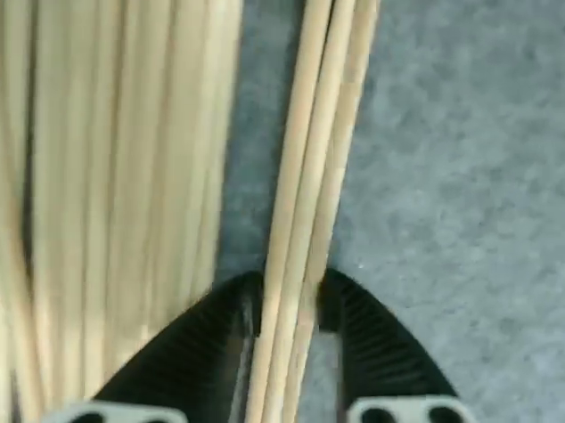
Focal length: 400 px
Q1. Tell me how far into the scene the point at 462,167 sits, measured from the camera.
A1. around 11.2 centimeters

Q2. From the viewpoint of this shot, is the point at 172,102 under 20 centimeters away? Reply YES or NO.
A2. YES

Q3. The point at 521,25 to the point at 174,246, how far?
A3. around 10.6 centimeters

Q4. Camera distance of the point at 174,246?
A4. around 10.3 centimeters

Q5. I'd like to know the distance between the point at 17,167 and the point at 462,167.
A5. around 11.5 centimeters

